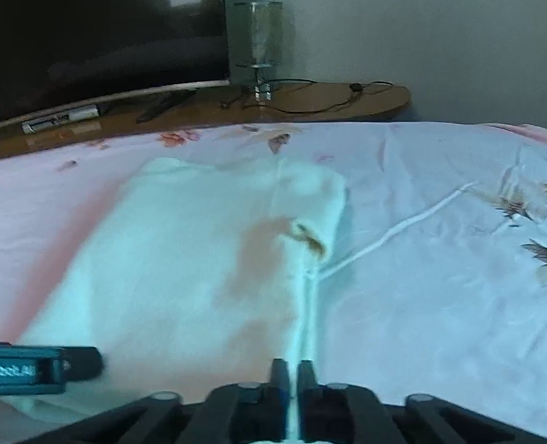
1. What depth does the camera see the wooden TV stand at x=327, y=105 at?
Close to 0.933 m.
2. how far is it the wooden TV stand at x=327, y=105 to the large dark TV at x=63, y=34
I get 0.751 m.
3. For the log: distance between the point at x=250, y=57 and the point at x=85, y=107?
Around 0.491 m, point to point.
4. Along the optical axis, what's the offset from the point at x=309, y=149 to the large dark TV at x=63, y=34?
Around 0.386 m deeper.
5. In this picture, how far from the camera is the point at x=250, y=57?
I'd estimate 1.039 m.
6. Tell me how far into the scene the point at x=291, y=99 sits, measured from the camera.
0.999 m, roughly.
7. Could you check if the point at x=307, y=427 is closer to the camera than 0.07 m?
No
